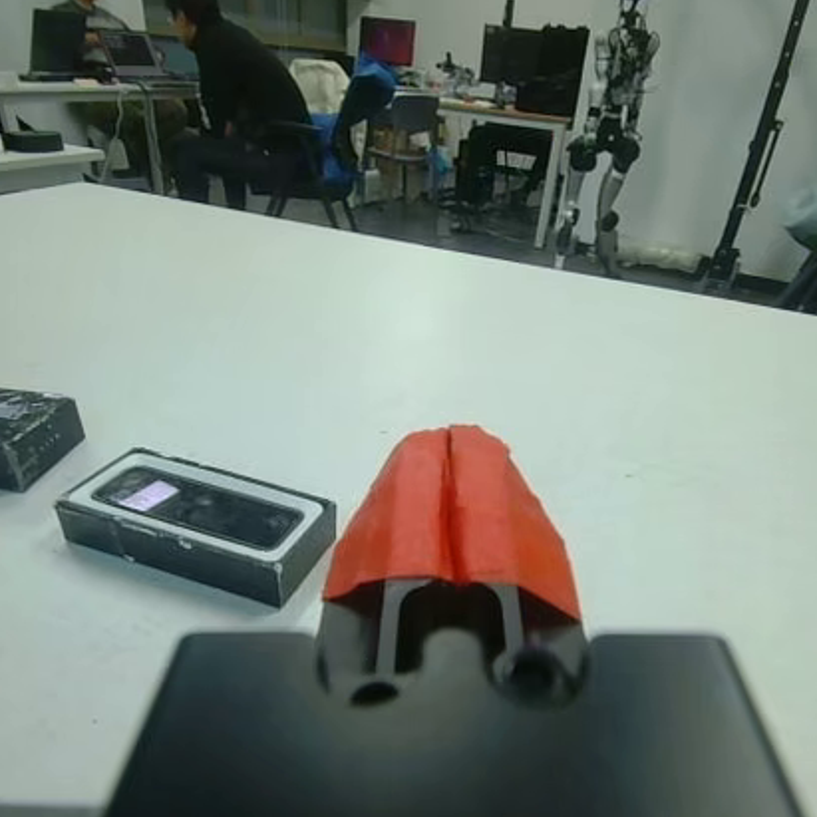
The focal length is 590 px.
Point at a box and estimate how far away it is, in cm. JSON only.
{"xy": [235, 533], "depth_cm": 24.2}
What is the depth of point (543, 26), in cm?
311.2
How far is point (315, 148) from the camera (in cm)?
240.8
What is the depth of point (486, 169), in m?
3.69
